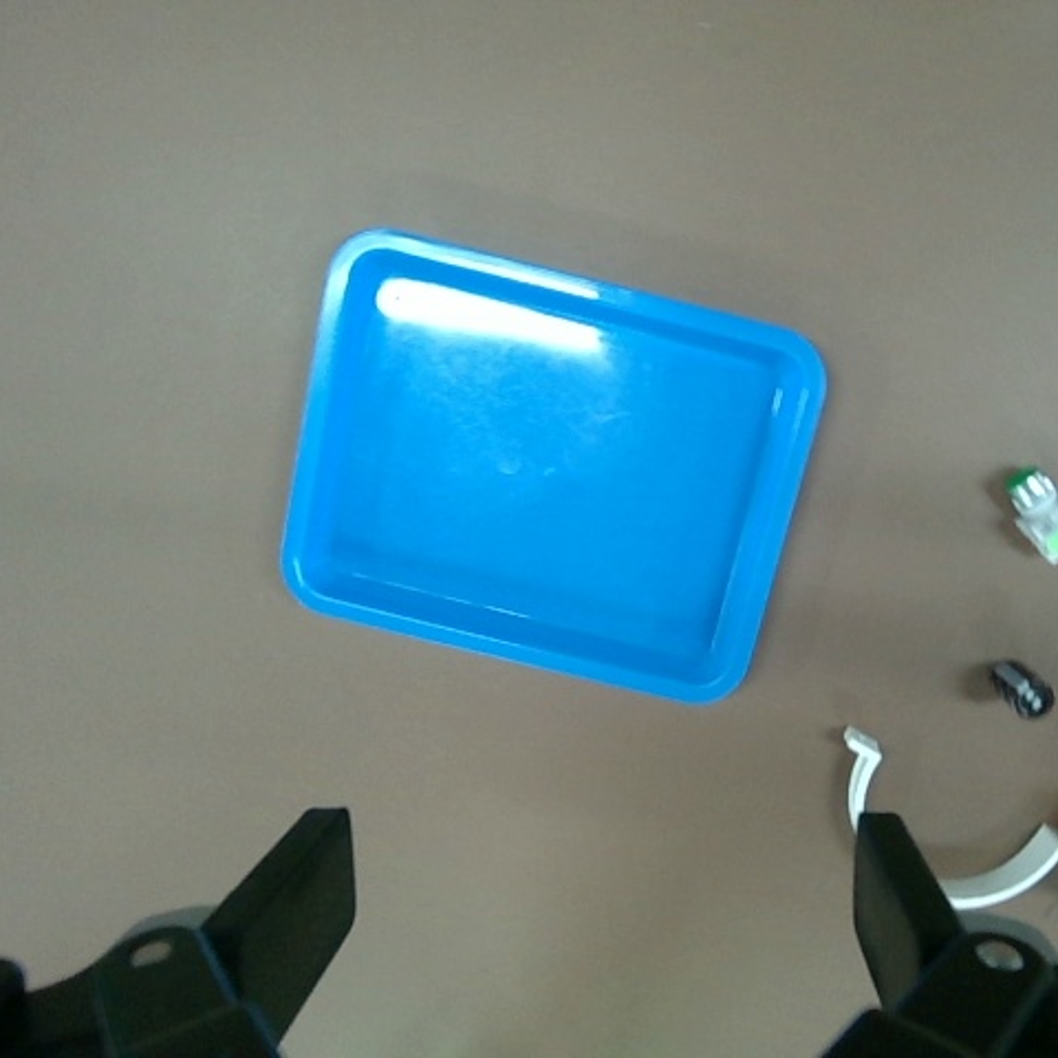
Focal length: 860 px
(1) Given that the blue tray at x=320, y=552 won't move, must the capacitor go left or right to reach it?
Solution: left
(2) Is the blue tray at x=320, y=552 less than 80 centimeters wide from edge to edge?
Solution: Yep
